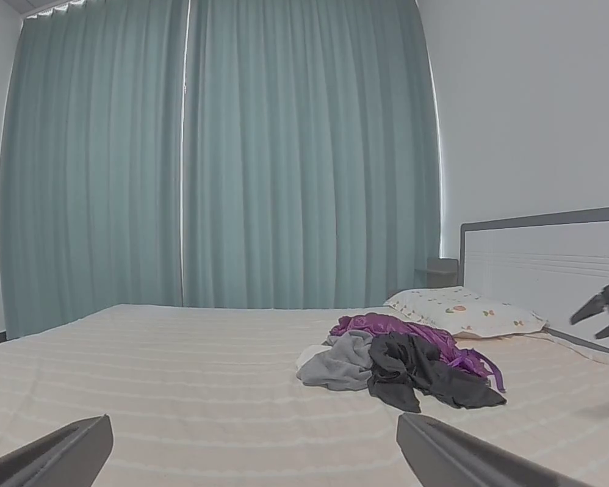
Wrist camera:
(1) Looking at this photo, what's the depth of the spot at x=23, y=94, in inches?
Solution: It's about 72.7 in away.
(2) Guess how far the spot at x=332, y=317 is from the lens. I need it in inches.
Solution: I'd say 56.8 in.
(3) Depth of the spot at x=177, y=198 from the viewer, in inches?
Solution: The depth is 76.0 in.
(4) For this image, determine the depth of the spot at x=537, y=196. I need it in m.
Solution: It's 1.163 m away.
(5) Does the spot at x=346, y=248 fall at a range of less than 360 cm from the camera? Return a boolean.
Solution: True
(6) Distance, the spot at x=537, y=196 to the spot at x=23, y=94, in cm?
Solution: 344.6 cm
